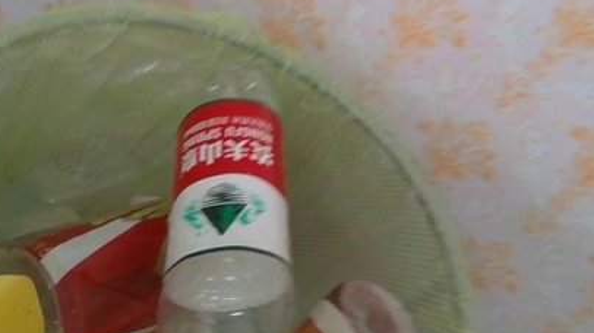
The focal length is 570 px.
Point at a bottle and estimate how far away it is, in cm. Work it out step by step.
Position in the image: (227, 289)
Edge pixels: (168, 247), (290, 260)
Size in pixels = sqrt((290 - 168)^2 + (260 - 247)^2) = 123 px
Real size ≈ 5.7 cm
Depth = focal length * real size / size in pixels = 570 * 5.7 / 123 = 26.4 cm
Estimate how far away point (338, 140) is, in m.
0.366
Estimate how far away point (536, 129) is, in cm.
35.3
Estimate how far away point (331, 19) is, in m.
0.374
